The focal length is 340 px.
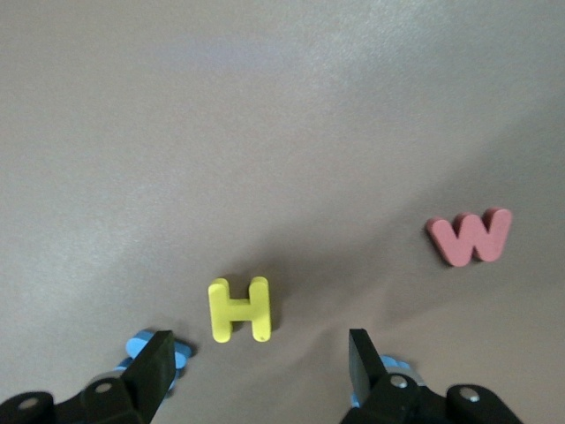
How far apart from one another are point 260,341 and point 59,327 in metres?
0.11

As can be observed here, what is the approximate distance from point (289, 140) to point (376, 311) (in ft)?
0.32

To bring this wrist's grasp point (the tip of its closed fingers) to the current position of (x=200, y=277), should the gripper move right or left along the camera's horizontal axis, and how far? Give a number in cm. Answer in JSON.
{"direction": "left", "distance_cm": 3.3}

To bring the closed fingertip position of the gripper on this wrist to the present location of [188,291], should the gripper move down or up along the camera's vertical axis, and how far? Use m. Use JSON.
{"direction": "up", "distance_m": 0.019}

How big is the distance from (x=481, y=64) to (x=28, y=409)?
21.0cm

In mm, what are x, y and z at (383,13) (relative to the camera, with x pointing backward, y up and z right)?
(-151, 89, 44)

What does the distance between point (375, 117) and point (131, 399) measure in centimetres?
14.7

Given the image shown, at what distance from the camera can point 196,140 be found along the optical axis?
0.17 meters

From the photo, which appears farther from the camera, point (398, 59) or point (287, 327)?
point (287, 327)

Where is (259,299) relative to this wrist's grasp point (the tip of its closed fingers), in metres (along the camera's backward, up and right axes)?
(-0.003, 0.018, -0.002)

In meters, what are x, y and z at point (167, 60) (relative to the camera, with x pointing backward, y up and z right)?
(-0.159, 0.072, -0.055)

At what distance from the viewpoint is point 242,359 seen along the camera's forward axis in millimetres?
184

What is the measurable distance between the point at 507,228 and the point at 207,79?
6.14 inches

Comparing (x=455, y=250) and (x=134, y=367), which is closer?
(x=134, y=367)

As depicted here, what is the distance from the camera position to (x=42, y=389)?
194 mm

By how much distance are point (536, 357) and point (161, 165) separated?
0.705 ft

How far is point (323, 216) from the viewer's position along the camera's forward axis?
168 mm

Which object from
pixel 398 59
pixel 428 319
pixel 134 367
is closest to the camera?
pixel 134 367

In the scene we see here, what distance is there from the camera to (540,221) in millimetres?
163

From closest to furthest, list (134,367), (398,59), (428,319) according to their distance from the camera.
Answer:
(134,367), (398,59), (428,319)

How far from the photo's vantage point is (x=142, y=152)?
16.7 cm

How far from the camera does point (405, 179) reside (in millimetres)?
163

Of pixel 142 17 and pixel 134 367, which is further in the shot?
pixel 142 17

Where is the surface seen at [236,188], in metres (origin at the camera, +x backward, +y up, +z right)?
(-0.168, 0.012, -0.024)

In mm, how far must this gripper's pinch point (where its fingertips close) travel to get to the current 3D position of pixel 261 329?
6

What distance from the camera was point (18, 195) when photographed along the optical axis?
0.573 ft

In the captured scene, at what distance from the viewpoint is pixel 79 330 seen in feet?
0.61
